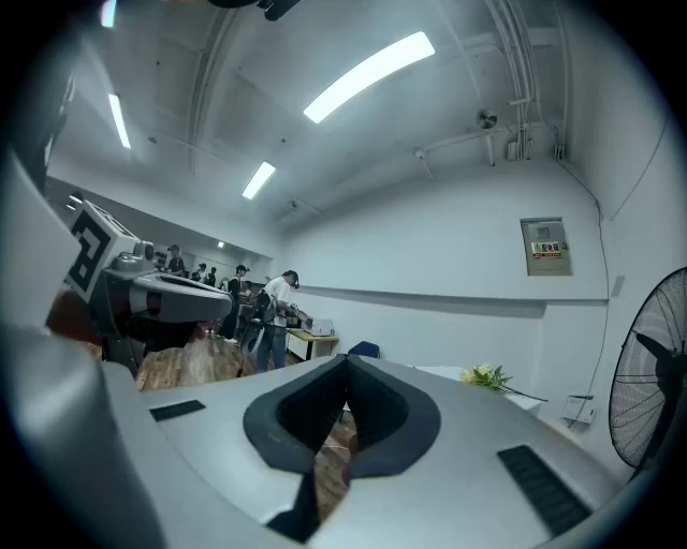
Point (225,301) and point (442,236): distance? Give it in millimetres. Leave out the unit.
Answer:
1856
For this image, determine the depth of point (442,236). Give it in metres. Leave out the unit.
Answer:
1.539
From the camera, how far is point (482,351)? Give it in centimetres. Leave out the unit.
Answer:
113.8
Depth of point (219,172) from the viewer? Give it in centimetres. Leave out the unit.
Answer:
251.1
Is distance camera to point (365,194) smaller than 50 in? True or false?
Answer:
False.
